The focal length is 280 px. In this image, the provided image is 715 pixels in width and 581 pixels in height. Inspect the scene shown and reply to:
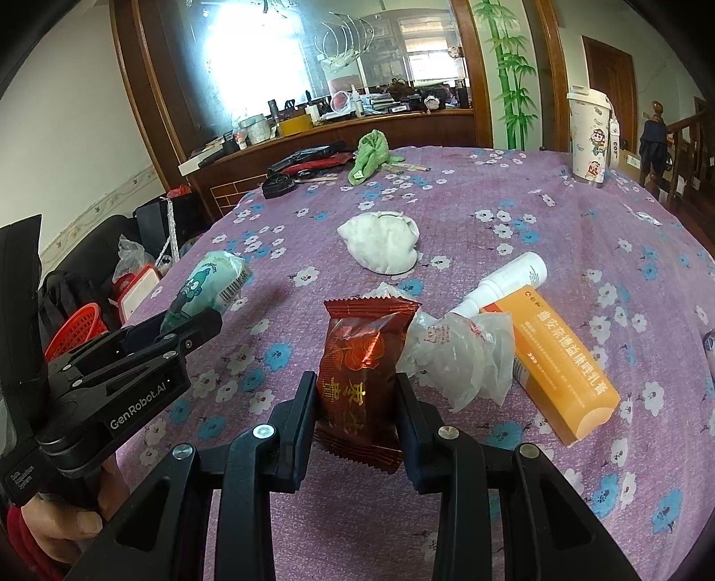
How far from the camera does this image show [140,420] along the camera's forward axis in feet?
0.27

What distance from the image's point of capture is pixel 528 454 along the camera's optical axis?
61 mm

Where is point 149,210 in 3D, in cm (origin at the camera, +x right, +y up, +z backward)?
(-88.4, 42.8, -89.8)

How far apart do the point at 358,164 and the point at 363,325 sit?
1.431 ft

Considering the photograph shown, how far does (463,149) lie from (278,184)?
41.2cm

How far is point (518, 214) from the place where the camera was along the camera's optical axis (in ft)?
0.91

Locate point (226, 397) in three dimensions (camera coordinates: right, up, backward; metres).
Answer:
(-0.095, -0.067, -0.183)

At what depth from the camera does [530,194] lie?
310 millimetres

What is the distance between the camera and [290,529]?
10.9 centimetres

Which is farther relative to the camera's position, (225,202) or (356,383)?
(225,202)

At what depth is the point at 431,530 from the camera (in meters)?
0.10

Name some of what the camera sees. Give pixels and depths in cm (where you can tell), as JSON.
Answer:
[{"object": "white tube", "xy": [510, 282], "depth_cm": 17.5}, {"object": "green cloth", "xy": [371, 154], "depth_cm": 45.7}, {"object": "tall paper cup", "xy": [590, 134]}, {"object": "dark red snack wrapper", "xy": [360, 380], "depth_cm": 9.9}, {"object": "white wad", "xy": [380, 242], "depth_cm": 22.6}, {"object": "crumpled clear wrapper", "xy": [460, 353]}]

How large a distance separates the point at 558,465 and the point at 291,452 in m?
0.14

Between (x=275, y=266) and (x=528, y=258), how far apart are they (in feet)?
0.84

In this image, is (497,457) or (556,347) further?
(556,347)

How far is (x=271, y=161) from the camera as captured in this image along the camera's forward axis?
82.0 centimetres

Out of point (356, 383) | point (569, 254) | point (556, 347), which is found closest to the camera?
point (356, 383)

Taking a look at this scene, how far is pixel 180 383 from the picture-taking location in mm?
104
